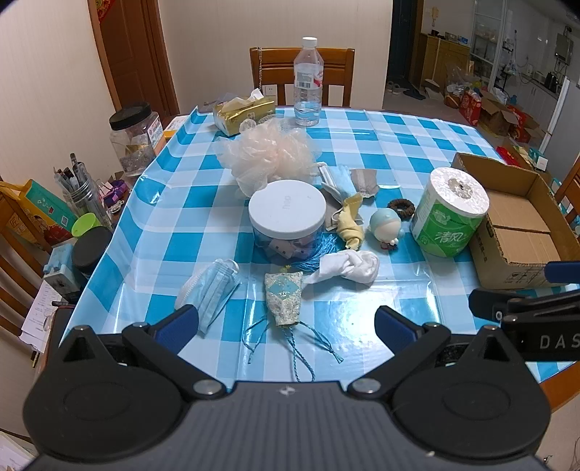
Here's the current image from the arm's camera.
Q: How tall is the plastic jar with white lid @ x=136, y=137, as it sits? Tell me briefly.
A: I'd say 14.1 cm.
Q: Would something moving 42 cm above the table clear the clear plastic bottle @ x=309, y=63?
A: yes
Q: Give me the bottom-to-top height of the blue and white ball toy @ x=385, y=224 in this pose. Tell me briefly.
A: I'd say 4.3 cm.
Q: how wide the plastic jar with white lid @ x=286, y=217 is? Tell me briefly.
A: Probably around 8.8 cm.
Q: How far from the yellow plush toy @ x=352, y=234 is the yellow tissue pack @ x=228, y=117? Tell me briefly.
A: Best guess: 41.0 cm.
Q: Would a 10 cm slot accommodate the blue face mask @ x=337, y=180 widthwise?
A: yes
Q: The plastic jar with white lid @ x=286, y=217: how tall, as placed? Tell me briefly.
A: It's 7.0 cm tall.
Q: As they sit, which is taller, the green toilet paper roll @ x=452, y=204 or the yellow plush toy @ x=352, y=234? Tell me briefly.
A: It's the green toilet paper roll.
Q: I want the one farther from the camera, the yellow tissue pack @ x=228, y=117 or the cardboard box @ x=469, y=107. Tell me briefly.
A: the cardboard box
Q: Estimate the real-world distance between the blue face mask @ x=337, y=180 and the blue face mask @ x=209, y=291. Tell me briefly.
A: 24.8 cm
